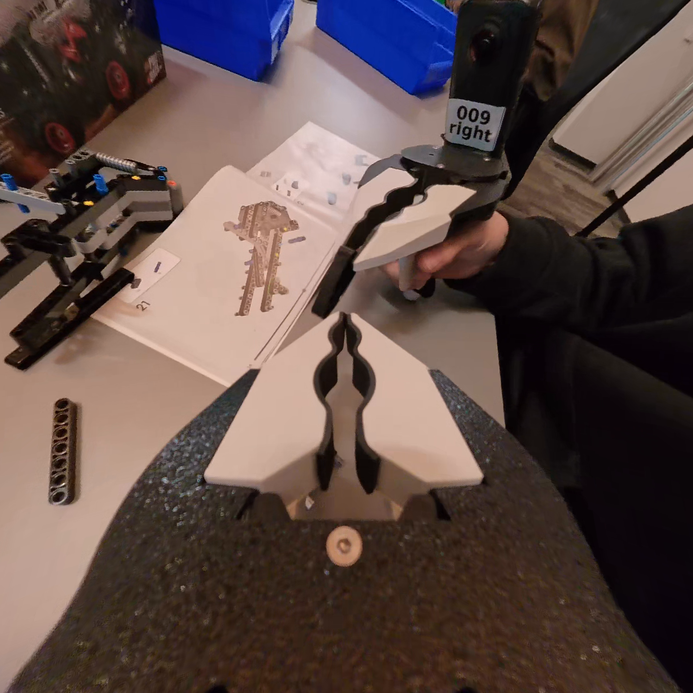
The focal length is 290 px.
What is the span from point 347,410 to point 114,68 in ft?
1.250

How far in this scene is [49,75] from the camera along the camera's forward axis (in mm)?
215

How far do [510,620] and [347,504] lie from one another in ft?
0.525

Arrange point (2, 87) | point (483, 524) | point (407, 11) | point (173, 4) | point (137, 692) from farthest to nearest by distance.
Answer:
point (407, 11) > point (173, 4) > point (2, 87) > point (483, 524) > point (137, 692)

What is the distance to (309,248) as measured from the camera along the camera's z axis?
26.1 cm

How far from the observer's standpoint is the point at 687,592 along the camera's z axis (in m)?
0.196

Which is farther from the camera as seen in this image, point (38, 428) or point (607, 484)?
point (607, 484)

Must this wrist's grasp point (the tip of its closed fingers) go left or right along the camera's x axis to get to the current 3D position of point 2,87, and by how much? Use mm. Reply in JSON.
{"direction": "left", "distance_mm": 224}

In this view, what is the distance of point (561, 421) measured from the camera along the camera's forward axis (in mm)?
272

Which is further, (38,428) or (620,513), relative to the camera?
(620,513)

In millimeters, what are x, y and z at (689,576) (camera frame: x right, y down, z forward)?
(228, 153, 193)

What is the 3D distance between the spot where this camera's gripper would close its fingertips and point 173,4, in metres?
0.493

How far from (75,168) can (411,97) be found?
24.54 inches

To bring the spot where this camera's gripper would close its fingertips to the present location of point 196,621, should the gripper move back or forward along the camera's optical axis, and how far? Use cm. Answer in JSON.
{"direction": "back", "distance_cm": 11.1}

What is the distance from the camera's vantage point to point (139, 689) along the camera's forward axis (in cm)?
3.7

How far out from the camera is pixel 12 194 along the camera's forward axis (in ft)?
0.614

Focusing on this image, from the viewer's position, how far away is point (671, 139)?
8.570 feet

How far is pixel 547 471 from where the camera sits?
0.849 feet

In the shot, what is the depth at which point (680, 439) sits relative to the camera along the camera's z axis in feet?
0.667

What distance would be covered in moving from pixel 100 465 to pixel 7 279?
0.102 m

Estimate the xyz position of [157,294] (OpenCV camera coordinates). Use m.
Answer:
(-0.140, -0.039, 0.215)

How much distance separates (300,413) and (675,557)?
0.964 feet

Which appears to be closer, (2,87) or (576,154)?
(2,87)

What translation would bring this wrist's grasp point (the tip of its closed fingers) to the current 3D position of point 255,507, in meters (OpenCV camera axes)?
(-0.019, 0.047, -0.094)

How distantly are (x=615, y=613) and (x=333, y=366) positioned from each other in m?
0.082

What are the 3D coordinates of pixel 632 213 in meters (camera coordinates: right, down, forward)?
(2.639, -1.230, 2.682)

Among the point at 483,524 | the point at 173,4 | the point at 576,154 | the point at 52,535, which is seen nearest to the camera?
the point at 483,524
